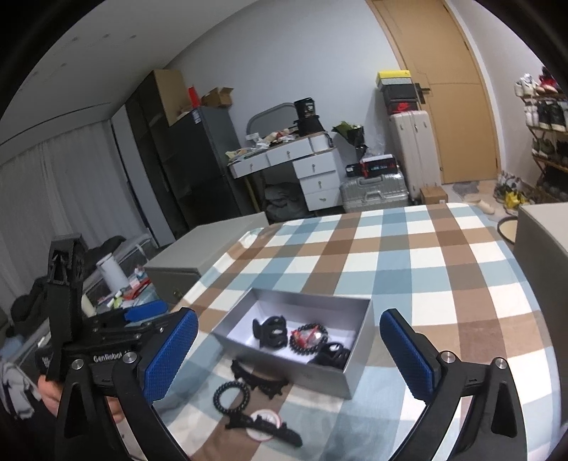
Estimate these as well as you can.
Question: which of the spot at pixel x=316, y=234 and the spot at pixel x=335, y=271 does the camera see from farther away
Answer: The spot at pixel x=316, y=234

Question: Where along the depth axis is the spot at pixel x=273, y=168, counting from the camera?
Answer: 7.3 ft

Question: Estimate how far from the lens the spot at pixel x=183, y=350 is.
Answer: 0.3 ft

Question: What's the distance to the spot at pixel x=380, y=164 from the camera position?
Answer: 4.3 ft

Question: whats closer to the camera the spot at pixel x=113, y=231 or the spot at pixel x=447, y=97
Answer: The spot at pixel x=447, y=97

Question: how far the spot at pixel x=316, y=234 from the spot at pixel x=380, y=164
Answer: 3.4 ft

